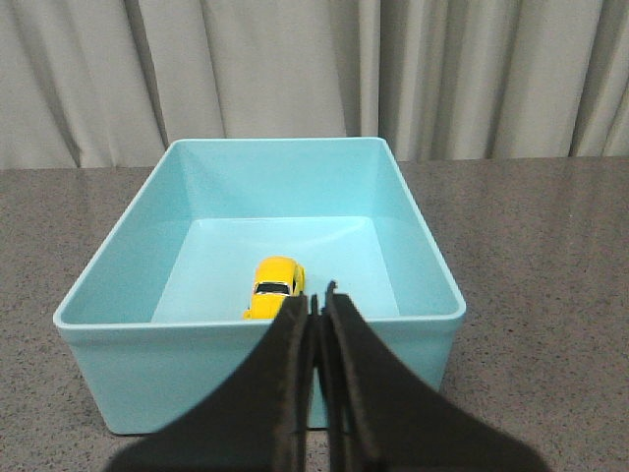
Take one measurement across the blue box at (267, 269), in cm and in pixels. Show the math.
True size ~ 24.5 cm
Edge pixels: (62, 301), (435, 244)
Size in the image = sqrt((435 - 62)**2 + (301 - 244)**2) = 377 px
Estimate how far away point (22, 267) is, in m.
0.505
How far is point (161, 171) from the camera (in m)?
0.479
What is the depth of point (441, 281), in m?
0.319
